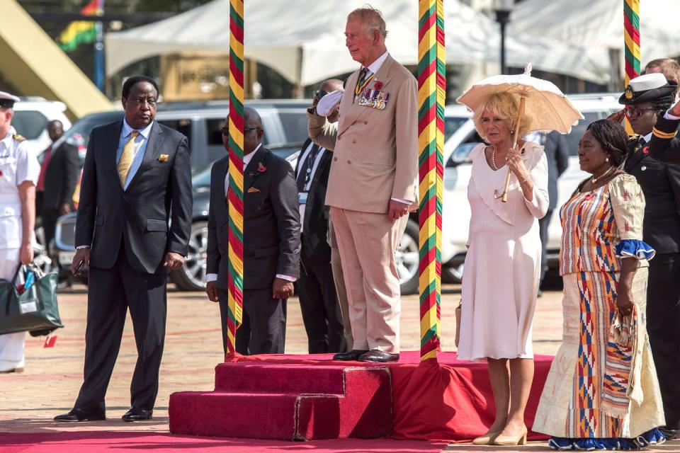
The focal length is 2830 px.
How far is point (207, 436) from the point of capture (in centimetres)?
1557

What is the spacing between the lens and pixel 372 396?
1525 centimetres

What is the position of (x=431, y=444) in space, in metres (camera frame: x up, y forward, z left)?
(-1.14, 14.75, -0.47)

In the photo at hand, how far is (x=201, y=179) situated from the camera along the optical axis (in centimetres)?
3344

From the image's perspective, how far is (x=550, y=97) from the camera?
1506cm

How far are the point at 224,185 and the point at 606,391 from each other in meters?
4.61

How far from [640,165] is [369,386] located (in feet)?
6.22

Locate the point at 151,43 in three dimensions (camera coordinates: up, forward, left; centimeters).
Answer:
(291, 4503, 299)

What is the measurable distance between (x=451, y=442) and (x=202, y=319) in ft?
46.0

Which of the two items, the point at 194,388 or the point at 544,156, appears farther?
the point at 194,388

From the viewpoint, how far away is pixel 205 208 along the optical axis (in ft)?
108

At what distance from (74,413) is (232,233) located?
146cm

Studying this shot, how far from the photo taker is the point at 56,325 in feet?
72.6

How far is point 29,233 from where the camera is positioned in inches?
875

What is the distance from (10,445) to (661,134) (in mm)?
3702

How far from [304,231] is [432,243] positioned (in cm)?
344

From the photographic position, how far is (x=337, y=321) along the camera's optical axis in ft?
62.0

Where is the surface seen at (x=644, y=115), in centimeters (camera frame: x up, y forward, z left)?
(60, 1523, -164)

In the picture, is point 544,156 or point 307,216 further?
point 307,216

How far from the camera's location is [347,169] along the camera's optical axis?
51.8 feet

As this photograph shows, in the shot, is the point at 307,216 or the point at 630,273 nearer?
the point at 630,273
